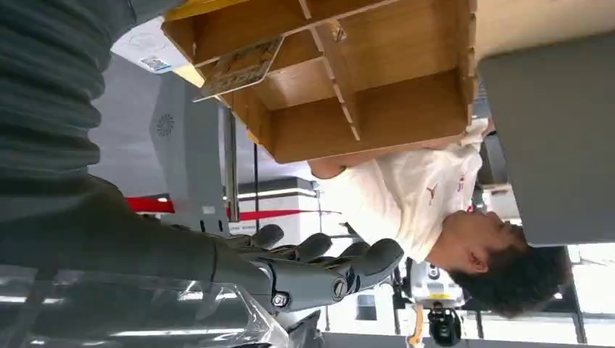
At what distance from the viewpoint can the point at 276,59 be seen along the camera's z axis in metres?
0.239

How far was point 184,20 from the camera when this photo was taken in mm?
236
